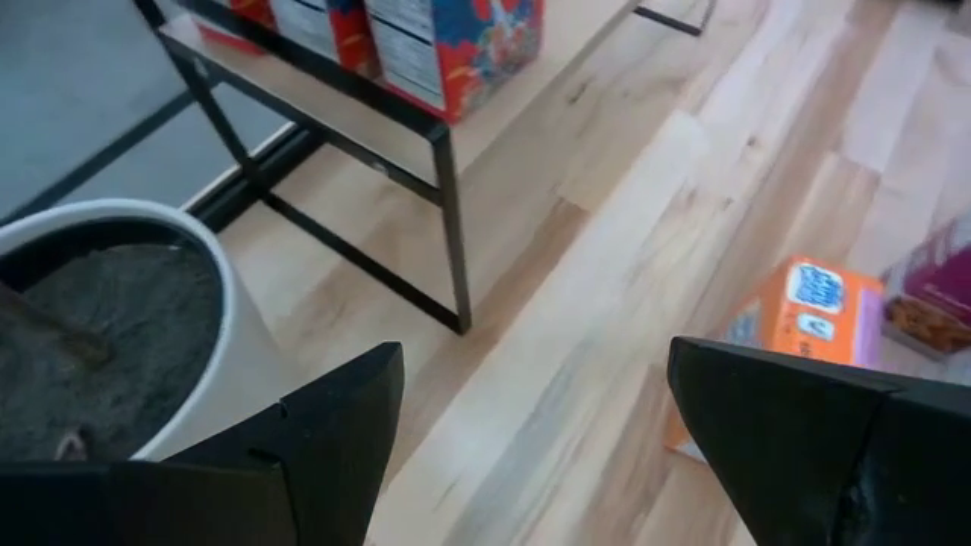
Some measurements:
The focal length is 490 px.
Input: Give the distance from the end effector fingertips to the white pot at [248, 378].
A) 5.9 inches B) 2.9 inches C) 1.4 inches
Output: A
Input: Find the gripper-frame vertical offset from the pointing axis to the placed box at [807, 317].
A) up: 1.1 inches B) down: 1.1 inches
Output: B
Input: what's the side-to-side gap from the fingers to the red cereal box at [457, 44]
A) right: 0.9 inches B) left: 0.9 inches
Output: B
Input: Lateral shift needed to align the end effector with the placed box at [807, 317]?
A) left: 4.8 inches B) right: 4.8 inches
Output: B
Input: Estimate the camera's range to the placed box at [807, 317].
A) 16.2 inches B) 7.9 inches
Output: B
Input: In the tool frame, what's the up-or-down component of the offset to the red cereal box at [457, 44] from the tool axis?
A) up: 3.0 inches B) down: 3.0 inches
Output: A
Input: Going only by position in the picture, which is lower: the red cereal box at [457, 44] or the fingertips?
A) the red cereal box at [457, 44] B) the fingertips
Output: B
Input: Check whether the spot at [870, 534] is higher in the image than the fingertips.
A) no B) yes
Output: A
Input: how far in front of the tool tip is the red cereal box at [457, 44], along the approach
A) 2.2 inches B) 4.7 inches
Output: B
